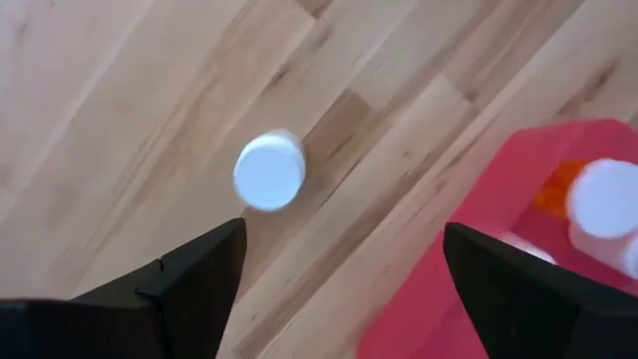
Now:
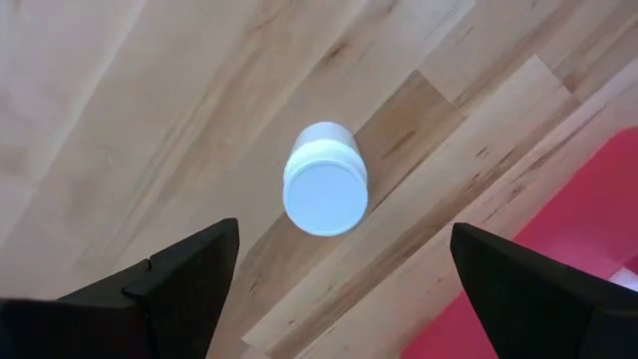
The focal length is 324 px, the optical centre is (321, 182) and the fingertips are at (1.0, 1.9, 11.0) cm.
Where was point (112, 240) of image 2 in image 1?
[86, 244]
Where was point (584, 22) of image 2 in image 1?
[472, 50]
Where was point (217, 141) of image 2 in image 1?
[185, 150]
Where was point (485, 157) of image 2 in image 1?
[410, 157]
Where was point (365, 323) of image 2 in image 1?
[321, 316]
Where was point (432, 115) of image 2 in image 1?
[364, 123]
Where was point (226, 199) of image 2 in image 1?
[191, 204]
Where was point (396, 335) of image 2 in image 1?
[350, 327]
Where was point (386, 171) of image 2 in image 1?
[331, 170]
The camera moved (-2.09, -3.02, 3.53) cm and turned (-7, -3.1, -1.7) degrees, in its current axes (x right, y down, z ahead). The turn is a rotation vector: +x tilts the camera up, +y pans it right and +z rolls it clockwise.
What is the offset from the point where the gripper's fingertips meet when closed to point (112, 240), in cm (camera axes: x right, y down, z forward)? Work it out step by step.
Same point in image 1: (86, 244)
Lens distortion: small
Corrected for the turn = (86, 244) rotated by (7, 3.1, 1.7) degrees = (114, 196)
Parallax in y = 196 − 240 = -44 px
Pixels from centre = 196 − 182 = 14 px
Depth = (focal length × move down − pixels from centre × move ahead) / parallax = (324 × (-3.02) − 14 × 3.53) / (-44) = (-978.48 − 49.42) / (-44) = -1027.9 / (-44) = 23.4 cm
Right of the camera ≈ -15.3 cm
Down from the camera ≈ 4.3 cm
From the fingertips = (right, down, depth) − fingertips = (-15.3, 4.3, 23.4) − (1.0, 1.9, 11.0) = (-16.3, 2.4, 12.4) cm
Between the fingers? no
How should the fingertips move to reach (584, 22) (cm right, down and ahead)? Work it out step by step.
Same point in image 1: (472, 50)
Lens distortion: small
Corrected for the turn = (472, 50) rotated by (7, 3.1, 1.7) degrees = (509, 2)
Parallax in x = 509 − 584 = -75 px
Pixels from centre = 509 − 321 = 188 px
Depth = (focal length × move right − pixels from centre × move ahead) / parallax = (324 × (-2.09) − 188 × 3.53) / (-75) = (-677.16 − 663.64) / (-75) = -1340.8 / (-75) = 17.9 cm
Right of the camera ≈ 14.7 cm
Down from the camera ≈ -9.0 cm
From the fingertips = (right, down, depth) − fingertips = (14.7, -9.0, 17.9) − (1.0, 1.9, 11.0) = (13.7, -10.9, 6.9) cm
Between the fingers? no
